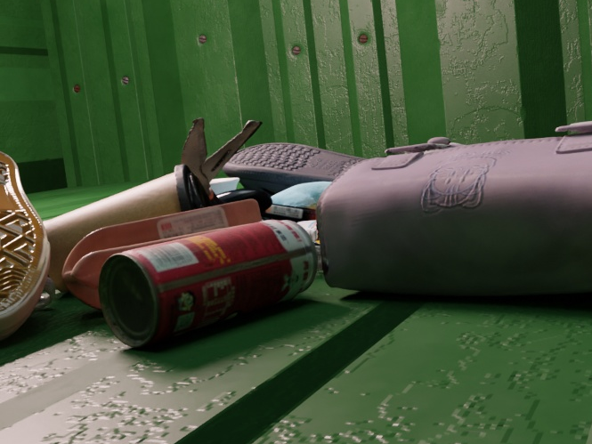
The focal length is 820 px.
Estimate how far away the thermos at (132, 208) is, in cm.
66.0
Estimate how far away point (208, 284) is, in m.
0.461
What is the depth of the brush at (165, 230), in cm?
56.4
